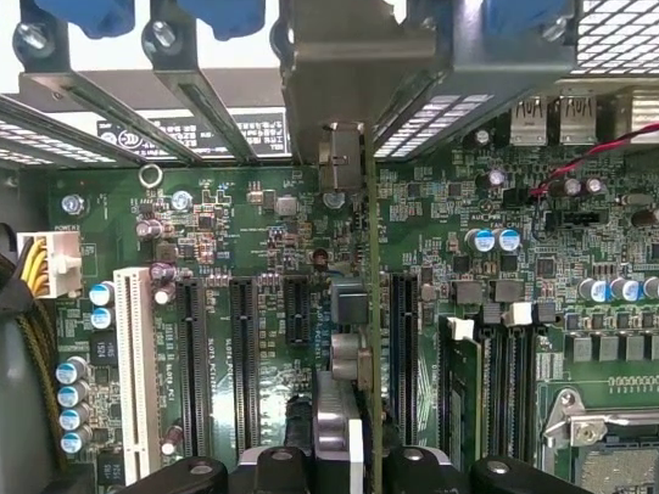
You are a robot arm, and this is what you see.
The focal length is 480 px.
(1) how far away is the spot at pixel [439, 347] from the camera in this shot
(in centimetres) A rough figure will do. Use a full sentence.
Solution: The camera is separated from the spot at pixel [439, 347] by 19 cm.
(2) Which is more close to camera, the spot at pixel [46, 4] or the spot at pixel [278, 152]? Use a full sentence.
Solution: Between the spot at pixel [278, 152] and the spot at pixel [46, 4], the nearer to the camera turns out to be the spot at pixel [46, 4].
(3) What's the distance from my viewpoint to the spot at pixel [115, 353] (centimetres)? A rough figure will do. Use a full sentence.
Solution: The spot at pixel [115, 353] appears at a camera distance of 18 cm.
